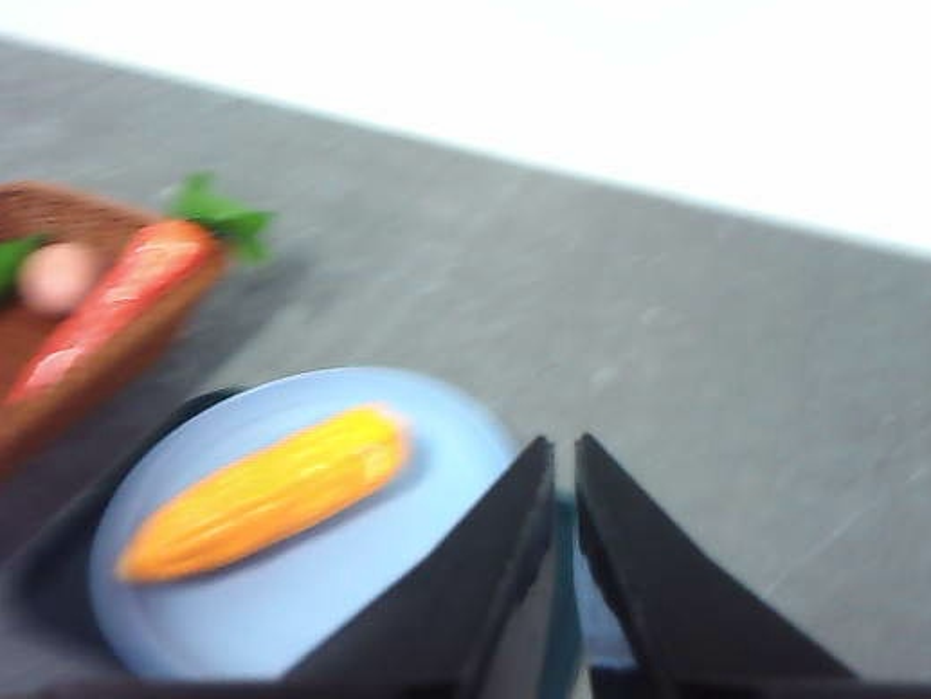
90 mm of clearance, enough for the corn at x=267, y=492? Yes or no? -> Yes
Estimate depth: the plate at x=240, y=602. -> 386 mm
